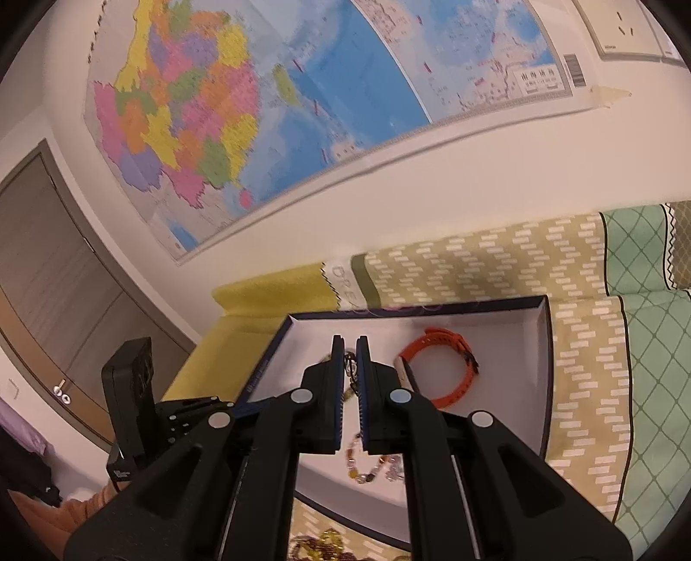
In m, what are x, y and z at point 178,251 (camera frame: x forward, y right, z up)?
(0.634, -0.476, 0.073)

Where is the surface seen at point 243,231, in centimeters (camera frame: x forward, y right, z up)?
(42.8, -17.9, 7.8)

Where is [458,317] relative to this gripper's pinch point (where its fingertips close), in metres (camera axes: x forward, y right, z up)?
(0.082, 0.093, 0.002)

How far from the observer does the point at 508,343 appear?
17.9 cm

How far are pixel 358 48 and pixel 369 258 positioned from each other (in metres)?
0.23

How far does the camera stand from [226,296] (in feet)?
1.94

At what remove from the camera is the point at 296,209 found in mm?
341

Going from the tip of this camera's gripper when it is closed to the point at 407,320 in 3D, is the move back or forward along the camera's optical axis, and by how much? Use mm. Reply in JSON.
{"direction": "forward", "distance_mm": 115}

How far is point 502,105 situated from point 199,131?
0.37 m

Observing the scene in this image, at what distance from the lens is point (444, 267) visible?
26.9cm

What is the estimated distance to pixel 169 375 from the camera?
1210 millimetres

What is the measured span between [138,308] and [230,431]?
5.134 feet

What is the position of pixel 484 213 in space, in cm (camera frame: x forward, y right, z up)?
(23.1, 13.4, 6.3)

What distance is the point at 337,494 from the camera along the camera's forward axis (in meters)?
0.16

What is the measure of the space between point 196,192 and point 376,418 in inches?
18.59

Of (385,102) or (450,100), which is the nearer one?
(450,100)

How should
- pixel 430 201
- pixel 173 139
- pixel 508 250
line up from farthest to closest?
1. pixel 173 139
2. pixel 430 201
3. pixel 508 250

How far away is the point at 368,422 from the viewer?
6.6 cm

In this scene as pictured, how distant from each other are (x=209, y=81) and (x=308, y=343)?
1.170 ft

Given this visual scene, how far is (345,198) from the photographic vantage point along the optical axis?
0.30 metres

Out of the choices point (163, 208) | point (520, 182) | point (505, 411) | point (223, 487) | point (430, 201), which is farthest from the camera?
point (163, 208)

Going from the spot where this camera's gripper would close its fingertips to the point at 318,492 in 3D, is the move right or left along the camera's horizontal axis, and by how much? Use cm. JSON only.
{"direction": "left", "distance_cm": 2.6}

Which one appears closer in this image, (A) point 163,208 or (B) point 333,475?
(B) point 333,475

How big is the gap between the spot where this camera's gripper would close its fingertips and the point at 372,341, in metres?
0.14

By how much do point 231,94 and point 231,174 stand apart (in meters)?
0.13

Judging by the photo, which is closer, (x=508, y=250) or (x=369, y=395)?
(x=369, y=395)

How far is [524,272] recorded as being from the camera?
221mm
